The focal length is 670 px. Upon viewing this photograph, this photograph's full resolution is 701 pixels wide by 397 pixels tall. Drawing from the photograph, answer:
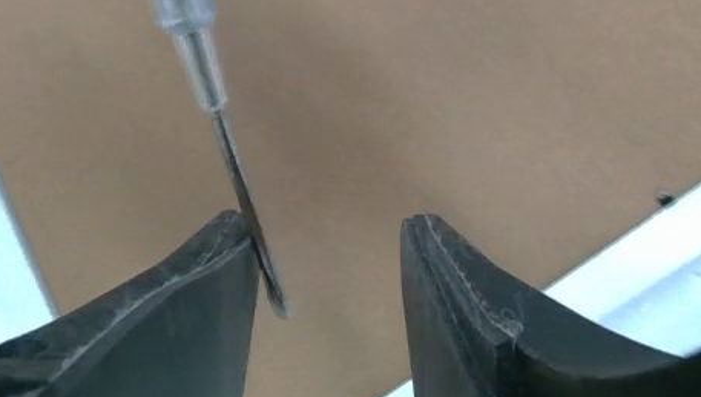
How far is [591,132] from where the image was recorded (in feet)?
0.783

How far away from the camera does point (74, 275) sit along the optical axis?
0.914 feet

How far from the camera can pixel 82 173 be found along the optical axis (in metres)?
0.284

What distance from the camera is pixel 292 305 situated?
254mm

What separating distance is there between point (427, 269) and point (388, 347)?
0.142 meters

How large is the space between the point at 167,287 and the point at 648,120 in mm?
196

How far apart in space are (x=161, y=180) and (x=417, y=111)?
10.9 cm

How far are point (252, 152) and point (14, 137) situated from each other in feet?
0.375

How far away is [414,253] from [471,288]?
0.093ft

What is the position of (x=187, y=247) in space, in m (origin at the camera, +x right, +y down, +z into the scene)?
(-0.028, 0.008, 0.116)

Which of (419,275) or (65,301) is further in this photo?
(65,301)

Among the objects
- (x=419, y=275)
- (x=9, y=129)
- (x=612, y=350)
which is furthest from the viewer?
(x=9, y=129)

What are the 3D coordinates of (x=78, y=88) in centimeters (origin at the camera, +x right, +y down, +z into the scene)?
(-12.0, -4.9, 29.0)

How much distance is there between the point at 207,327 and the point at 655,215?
18.4 cm

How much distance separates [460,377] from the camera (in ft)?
0.270

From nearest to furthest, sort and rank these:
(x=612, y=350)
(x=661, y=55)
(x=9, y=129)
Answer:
(x=612, y=350) → (x=661, y=55) → (x=9, y=129)

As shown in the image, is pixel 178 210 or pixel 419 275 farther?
pixel 178 210

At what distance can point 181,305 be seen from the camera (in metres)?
0.091

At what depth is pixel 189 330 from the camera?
0.087 m

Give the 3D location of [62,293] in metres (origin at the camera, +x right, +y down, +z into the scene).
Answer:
(-0.120, 0.039, 0.278)

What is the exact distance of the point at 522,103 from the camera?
246 mm

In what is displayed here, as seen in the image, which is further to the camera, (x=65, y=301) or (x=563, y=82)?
(x=65, y=301)

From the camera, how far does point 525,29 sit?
0.249 m
